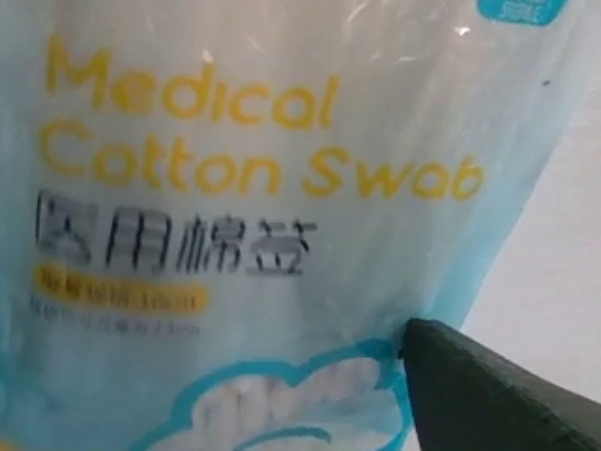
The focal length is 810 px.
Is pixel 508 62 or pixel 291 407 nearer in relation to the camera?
pixel 508 62

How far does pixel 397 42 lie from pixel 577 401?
2.04 inches

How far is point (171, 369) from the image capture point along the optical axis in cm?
13.4

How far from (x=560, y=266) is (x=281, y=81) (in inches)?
2.69

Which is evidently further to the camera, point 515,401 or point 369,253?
point 369,253

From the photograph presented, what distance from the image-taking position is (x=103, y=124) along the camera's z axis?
0.355 feet

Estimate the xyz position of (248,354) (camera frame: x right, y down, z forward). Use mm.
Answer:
(-9, 22, 135)

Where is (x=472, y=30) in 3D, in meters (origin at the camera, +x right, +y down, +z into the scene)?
(0.022, -0.026, 0.112)

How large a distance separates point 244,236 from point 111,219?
0.066ft

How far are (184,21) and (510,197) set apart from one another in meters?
0.06

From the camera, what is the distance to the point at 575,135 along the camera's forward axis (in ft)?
0.44

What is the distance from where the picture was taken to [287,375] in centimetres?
14.0

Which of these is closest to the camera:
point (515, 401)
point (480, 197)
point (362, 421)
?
point (515, 401)

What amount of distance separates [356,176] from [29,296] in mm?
54

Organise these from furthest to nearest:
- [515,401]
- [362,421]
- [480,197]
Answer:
[362,421], [480,197], [515,401]

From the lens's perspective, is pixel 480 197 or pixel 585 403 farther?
pixel 480 197

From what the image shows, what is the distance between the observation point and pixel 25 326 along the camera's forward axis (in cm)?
12.6

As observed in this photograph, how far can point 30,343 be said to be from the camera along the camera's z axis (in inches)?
5.01

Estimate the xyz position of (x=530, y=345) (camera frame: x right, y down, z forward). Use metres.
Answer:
(0.043, 0.023, 0.161)

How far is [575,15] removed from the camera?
116mm

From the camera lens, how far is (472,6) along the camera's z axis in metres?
0.11

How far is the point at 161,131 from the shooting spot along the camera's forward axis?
0.359 feet
